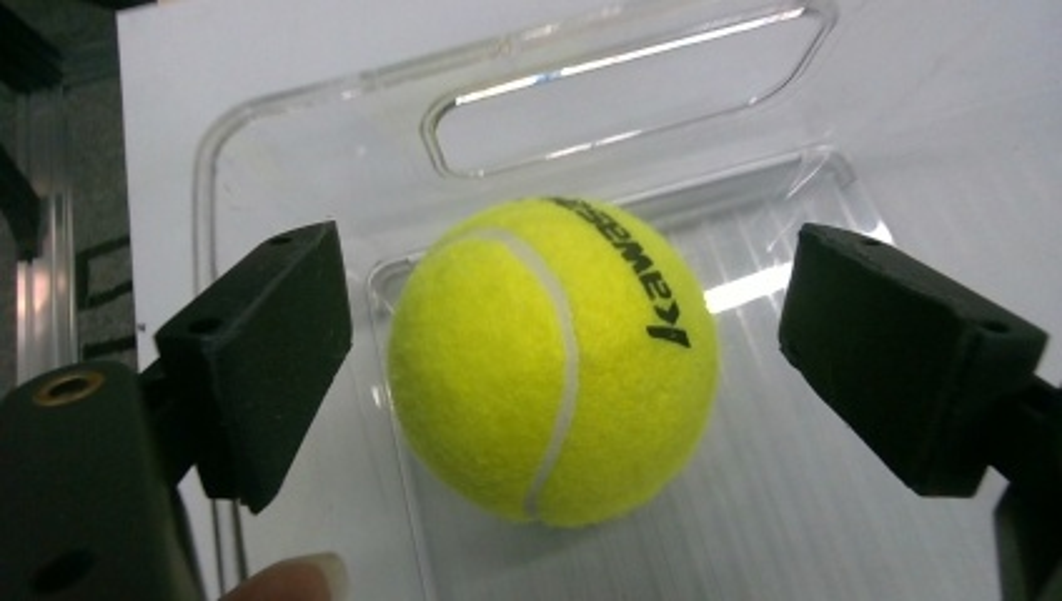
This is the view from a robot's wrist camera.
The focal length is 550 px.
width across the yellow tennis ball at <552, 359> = 6 cm
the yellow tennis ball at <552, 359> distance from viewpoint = 8 cm
